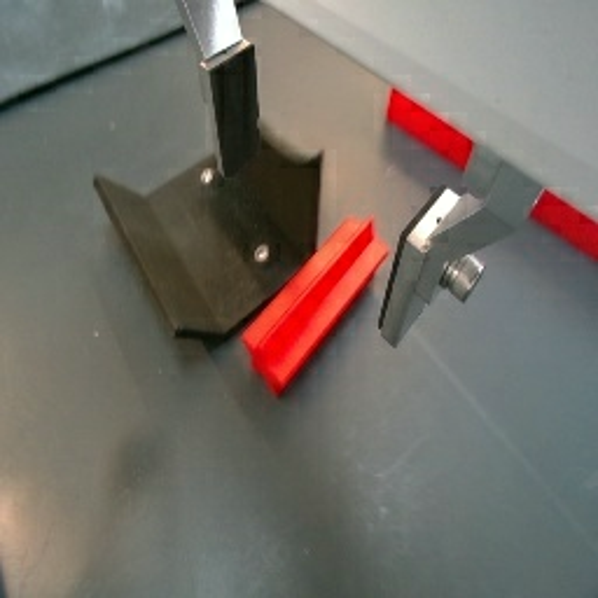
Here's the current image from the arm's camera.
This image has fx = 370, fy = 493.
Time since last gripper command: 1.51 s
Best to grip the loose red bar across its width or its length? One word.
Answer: Width
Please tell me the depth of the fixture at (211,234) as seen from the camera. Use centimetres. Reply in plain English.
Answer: In camera coordinates, the fixture at (211,234) has a depth of 26.6 cm.
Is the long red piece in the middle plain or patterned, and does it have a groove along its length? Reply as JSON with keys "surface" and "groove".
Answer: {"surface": "plain", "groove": true}
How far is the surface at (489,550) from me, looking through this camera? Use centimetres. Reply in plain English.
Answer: The image puts the surface at (489,550) at a depth of 18.4 cm.
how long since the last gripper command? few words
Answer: 1.51 s
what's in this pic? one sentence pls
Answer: A wrist camera view of two gripper fingers over a dark grey surface, with some red and black parts below them.
